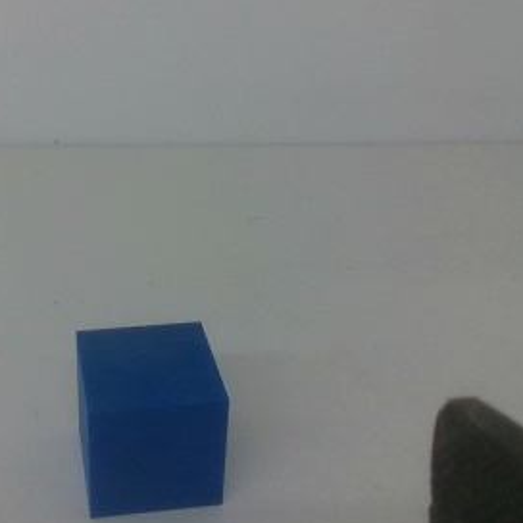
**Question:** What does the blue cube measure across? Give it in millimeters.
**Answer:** 53 millimeters

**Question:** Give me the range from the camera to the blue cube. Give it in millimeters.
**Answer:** 311 millimeters

